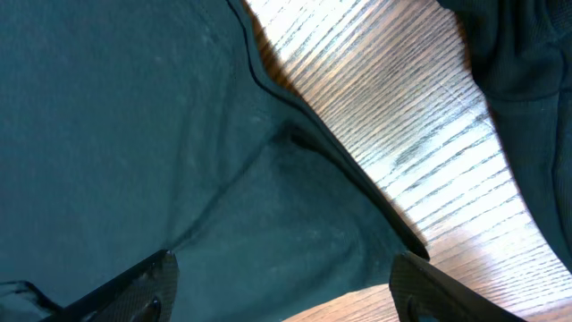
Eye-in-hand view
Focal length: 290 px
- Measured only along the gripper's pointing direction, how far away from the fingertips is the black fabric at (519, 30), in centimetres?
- 5.4 cm
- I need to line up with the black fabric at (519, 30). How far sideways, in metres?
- right 0.094 m
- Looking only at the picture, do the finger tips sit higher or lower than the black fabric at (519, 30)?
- lower
